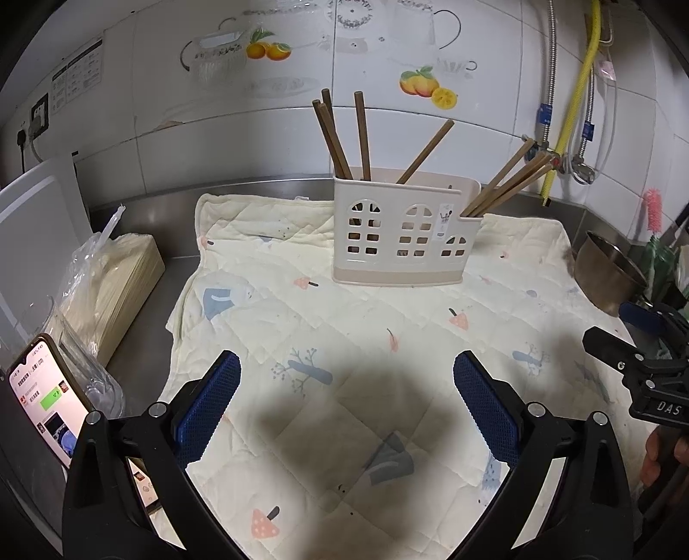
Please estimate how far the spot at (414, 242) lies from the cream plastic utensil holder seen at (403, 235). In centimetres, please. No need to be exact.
2 centimetres
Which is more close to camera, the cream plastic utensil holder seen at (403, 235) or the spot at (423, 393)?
the spot at (423, 393)
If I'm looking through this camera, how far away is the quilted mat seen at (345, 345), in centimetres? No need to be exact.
27 centimetres
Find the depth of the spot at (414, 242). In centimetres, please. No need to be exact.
32 centimetres
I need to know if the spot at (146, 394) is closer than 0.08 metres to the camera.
no
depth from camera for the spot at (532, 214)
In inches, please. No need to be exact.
18 inches
